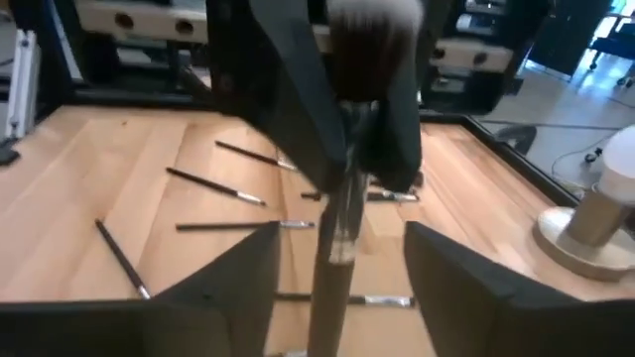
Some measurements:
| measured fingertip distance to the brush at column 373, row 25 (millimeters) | 66 |
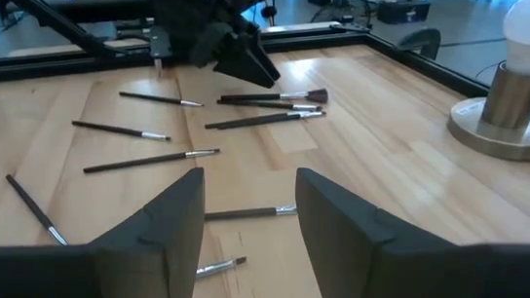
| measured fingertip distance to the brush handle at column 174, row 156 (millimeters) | 234 |
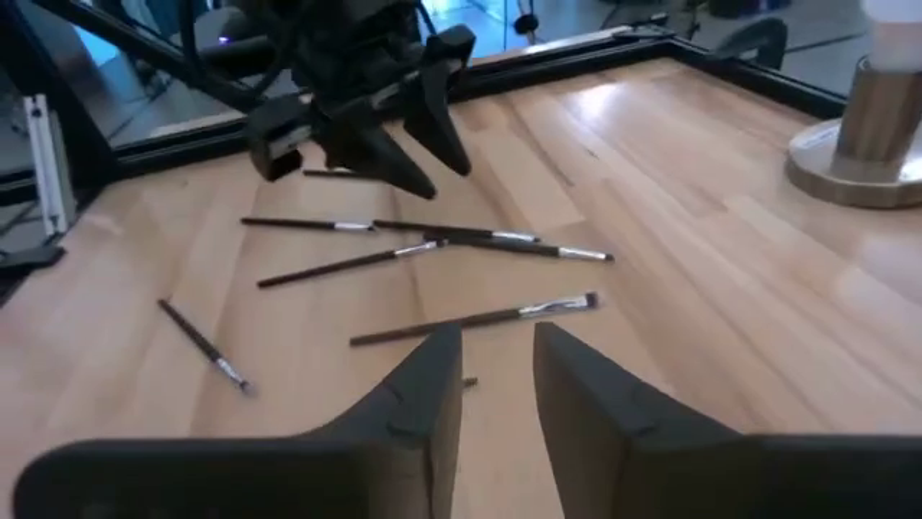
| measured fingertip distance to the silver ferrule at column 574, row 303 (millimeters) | 184 |
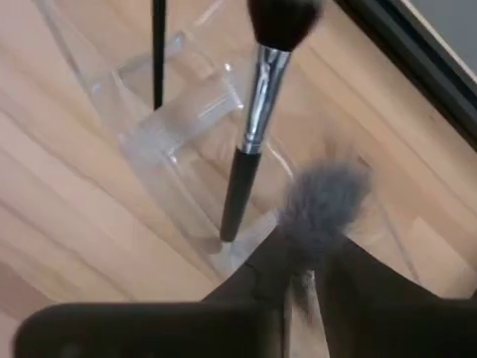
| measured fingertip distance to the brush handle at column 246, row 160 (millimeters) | 50 |
